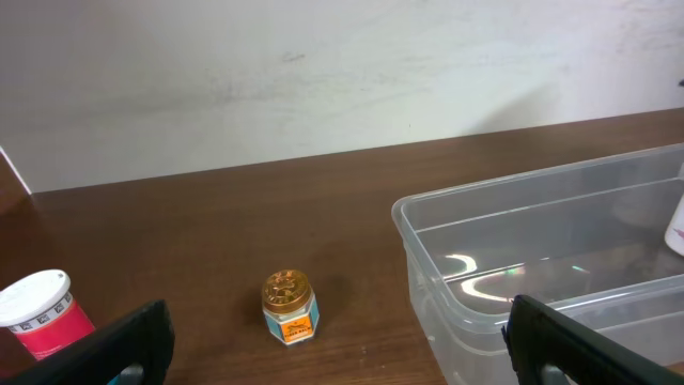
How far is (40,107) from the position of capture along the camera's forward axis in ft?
1.833

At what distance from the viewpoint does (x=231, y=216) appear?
1.582 feet

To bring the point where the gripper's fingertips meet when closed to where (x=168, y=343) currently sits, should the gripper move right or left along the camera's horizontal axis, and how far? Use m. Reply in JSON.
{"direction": "left", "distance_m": 0.046}

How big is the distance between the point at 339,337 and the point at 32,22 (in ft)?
2.044

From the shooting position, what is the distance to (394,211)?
272 millimetres

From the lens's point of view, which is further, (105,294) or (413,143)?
(413,143)

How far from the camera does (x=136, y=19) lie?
51.1 centimetres

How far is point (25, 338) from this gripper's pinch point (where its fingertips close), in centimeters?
18.2

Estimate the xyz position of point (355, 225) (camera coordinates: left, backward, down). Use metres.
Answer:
(-0.016, -0.431, 0.039)

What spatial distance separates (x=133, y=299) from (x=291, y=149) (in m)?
0.347

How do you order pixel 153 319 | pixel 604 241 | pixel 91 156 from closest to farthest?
pixel 153 319 → pixel 604 241 → pixel 91 156

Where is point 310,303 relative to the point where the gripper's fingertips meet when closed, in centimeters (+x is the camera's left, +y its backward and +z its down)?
(2.5, -18.4, 5.5)

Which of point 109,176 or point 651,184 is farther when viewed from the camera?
point 109,176

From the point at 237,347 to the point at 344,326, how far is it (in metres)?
0.093

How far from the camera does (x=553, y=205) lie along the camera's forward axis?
30.8cm

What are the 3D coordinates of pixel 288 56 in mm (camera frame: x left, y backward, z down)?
(87, -550, -218)

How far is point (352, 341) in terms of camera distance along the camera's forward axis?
0.941 feet

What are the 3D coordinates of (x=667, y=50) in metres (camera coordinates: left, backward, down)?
(-0.550, -0.583, -0.241)

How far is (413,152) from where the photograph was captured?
0.593m

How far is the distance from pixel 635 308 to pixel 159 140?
647 millimetres

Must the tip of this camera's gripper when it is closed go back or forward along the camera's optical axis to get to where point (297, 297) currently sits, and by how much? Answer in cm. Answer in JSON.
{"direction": "forward", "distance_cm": 17.5}

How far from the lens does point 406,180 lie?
0.513 m

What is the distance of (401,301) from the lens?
1.044 ft

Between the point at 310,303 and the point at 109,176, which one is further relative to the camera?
the point at 109,176

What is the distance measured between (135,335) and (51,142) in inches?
27.13

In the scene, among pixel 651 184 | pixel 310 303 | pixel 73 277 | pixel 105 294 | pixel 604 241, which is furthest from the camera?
pixel 73 277

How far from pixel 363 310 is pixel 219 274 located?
0.168m
